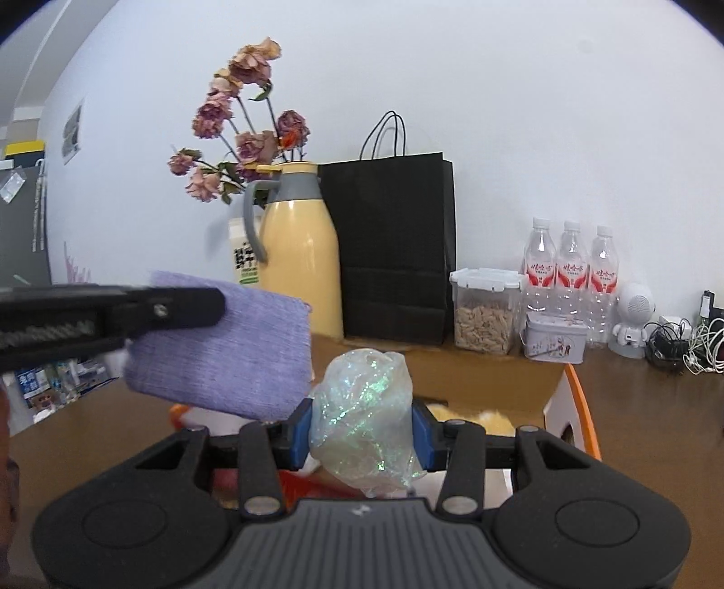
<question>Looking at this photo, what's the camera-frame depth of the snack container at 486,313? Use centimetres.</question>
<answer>51.3 cm</answer>
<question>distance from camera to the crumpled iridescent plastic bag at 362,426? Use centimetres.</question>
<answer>11.4 cm</answer>
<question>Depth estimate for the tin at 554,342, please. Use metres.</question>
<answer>0.475 m</answer>
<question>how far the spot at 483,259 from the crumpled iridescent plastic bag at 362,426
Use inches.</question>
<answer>22.7 in</answer>
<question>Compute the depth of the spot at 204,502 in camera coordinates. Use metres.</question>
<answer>0.053 m</answer>
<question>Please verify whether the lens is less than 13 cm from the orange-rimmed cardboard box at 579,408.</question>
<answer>no</answer>
